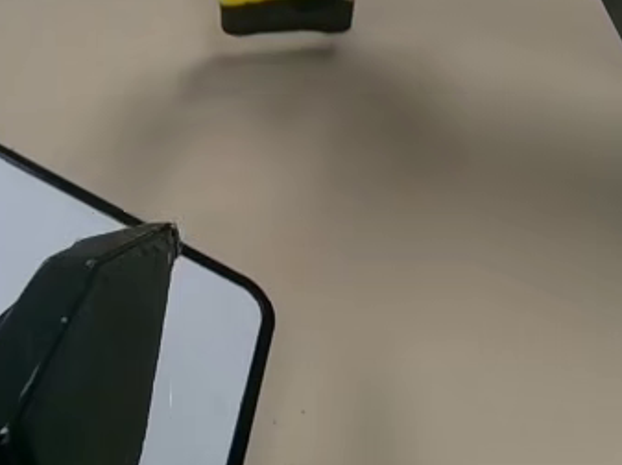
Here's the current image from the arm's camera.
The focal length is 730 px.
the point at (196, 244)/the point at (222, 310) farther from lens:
point at (196, 244)
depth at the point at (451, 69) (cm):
36.3
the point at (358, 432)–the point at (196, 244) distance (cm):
10.2
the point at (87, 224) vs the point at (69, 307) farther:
point at (87, 224)
